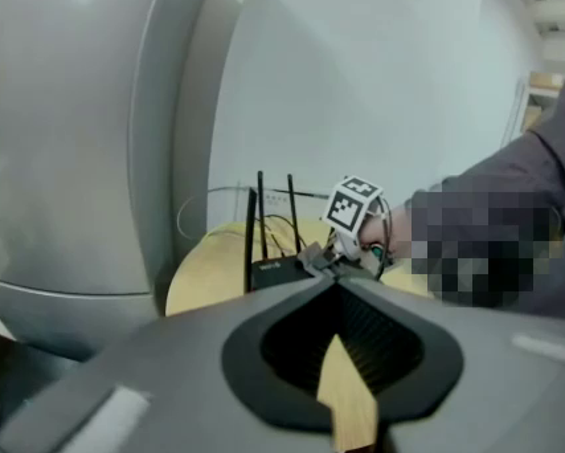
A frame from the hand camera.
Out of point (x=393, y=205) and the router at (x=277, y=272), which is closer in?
router at (x=277, y=272)

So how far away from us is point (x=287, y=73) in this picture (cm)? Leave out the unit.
44.9

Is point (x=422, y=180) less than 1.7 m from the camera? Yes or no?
yes

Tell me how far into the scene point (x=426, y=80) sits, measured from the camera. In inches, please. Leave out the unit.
18.0

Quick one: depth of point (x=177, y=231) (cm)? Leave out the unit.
88.7

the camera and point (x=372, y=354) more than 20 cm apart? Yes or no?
no

